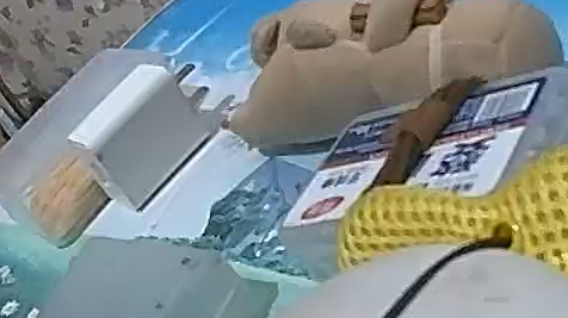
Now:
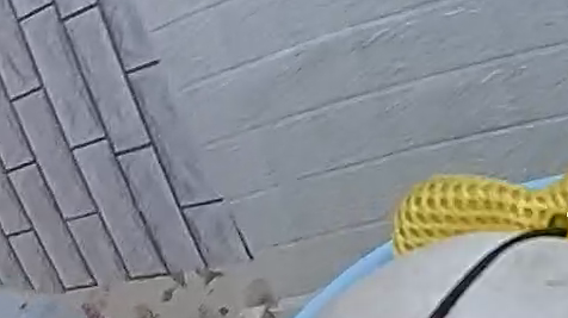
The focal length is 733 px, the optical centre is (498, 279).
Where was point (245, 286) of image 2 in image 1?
out of view
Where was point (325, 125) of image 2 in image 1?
out of view
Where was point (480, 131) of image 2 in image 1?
out of view
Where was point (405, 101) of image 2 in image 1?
out of view
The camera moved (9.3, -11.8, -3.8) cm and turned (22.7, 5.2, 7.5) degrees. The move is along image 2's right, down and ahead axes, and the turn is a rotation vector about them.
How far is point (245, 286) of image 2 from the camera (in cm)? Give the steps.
Same point in image 1: out of view, so can't triangulate
Estimated depth ≈ 92.3 cm
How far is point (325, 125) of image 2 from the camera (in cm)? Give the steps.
Same point in image 1: out of view, so can't triangulate
Estimated depth ≈ 77.8 cm
